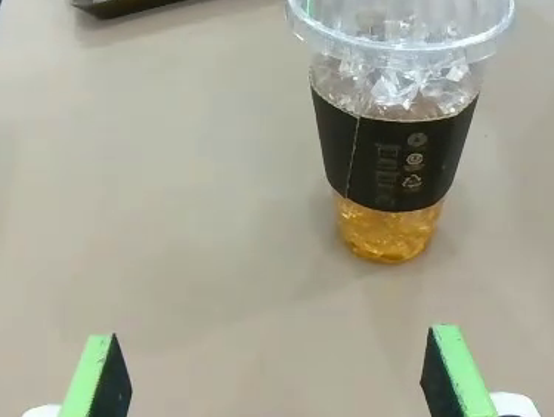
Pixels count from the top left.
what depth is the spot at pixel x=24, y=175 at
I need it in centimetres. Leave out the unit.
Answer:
36.1
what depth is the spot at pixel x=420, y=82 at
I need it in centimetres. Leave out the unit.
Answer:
18.4
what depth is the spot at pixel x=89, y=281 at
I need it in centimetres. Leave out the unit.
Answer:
29.7
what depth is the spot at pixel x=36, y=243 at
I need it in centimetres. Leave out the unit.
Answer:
31.9
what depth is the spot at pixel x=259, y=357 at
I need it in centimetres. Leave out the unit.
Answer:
26.0
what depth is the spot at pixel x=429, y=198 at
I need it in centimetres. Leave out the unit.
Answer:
24.1
